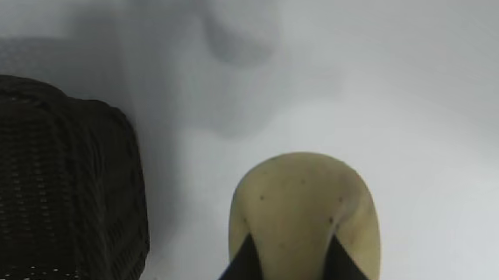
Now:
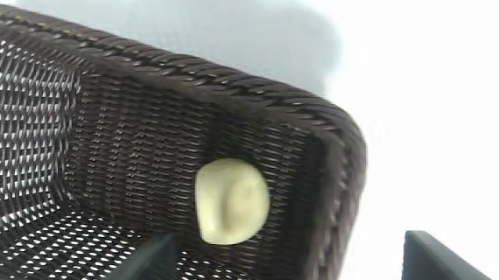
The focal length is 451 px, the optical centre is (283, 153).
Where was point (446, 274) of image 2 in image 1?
on the gripper
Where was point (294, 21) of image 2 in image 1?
out of view
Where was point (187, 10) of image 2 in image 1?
out of view
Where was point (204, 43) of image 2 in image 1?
out of view
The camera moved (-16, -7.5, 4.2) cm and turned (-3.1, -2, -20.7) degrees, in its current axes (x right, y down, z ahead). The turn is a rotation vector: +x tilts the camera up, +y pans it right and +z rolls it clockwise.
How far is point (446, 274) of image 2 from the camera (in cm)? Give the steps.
In image 1: it moves with the camera, so can't triangulate
Depth ~ 9.4 cm
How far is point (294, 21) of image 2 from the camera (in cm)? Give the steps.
In image 1: out of view, so can't triangulate
Depth ~ 28.2 cm
